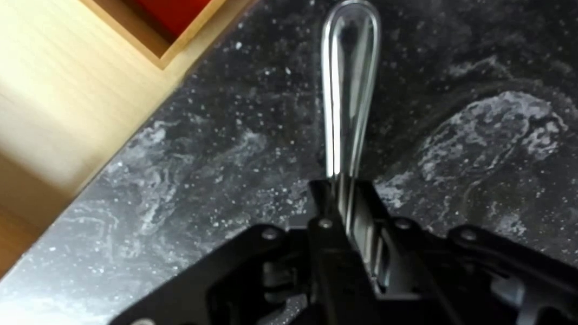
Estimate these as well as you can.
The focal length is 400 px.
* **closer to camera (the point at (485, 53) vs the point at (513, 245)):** point at (513, 245)
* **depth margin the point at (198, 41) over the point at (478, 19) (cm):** 10.6
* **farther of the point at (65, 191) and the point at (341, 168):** point at (65, 191)
